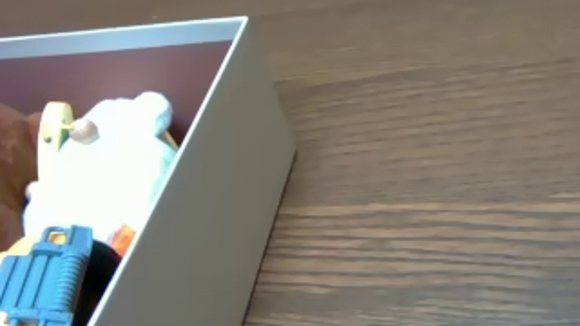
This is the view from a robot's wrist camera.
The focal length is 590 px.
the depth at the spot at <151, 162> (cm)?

~28.0 cm

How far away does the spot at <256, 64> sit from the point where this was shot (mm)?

~304 mm

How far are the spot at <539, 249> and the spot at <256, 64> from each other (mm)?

~166 mm

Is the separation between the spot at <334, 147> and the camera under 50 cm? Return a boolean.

True

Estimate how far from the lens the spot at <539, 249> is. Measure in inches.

~10.3 in

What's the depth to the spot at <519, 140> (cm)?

~31.6 cm

